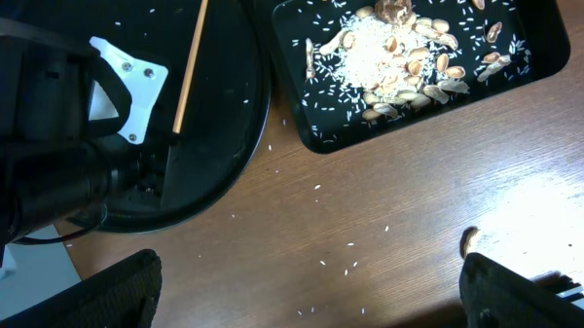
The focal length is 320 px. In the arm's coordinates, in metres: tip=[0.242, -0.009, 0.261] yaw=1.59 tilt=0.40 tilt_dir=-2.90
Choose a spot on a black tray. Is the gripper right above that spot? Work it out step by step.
Black tray: pixel (532, 21)
Spot straight below the gripper: (332, 174)
Error right in the image: about 0.204 m
Error up in the image: about 0.160 m
Image right, in the arm's axes = (cos(yaw), sin(yaw)) = (cos(1.59), sin(1.59)) = (-0.019, 1.000)
Image up, in the arm's axes = (-sin(yaw), cos(yaw)) = (-1.000, -0.019)
Move = error right * image right + error up * image up = 0.204 * (-0.019, 1.000) + 0.160 * (-1.000, -0.019) = (-0.164, 0.201) m
Target = tip + move = (0.242, -0.009) + (-0.164, 0.201) = (0.078, 0.192) m
Distance to move = sqrt((-0.164)^2 + 0.201^2) = 0.259 m
Lined up (within 0.02 m)? 0.259 >= 0.02, so no
